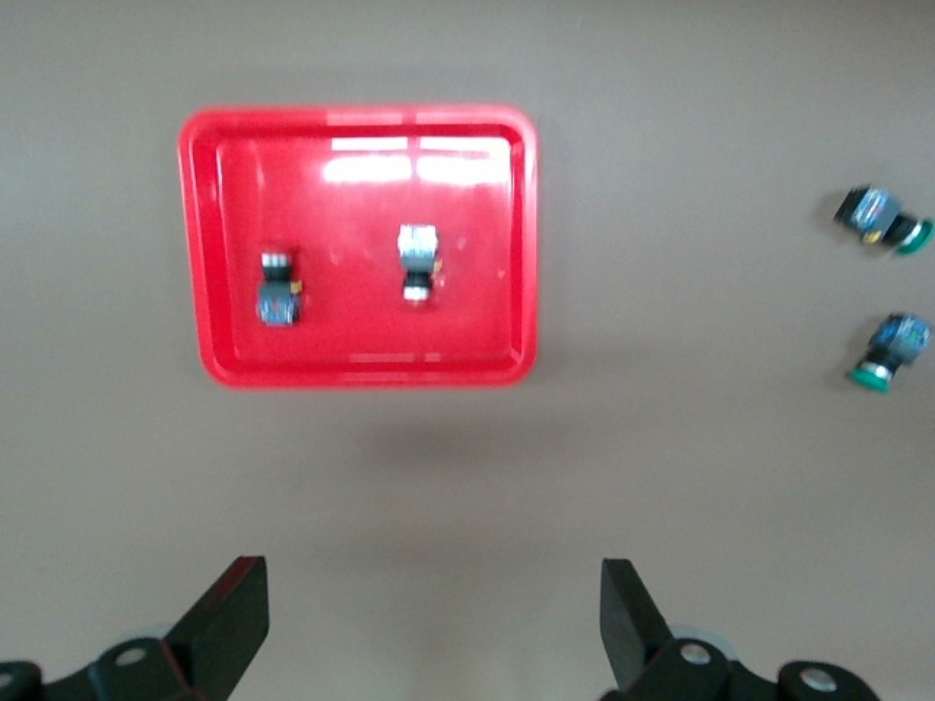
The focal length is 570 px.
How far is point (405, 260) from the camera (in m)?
0.535
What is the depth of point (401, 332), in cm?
58.2
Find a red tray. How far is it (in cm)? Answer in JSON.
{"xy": [319, 183], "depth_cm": 55.1}
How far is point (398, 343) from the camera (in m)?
0.584
